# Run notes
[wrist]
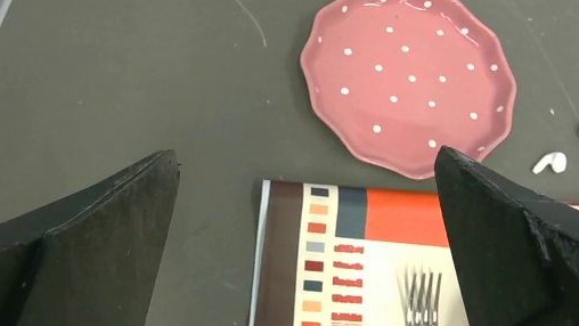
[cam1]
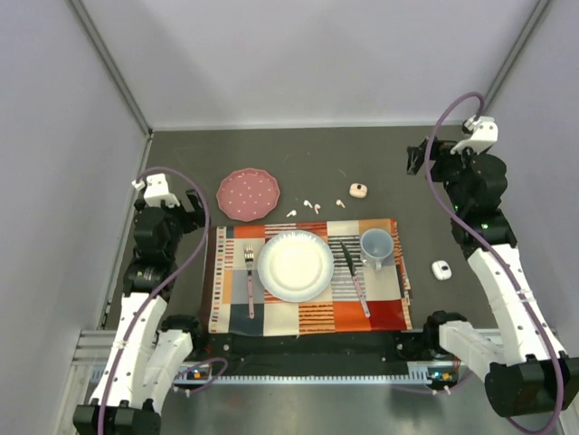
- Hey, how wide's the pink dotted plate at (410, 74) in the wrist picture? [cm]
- around 19.4 centimetres
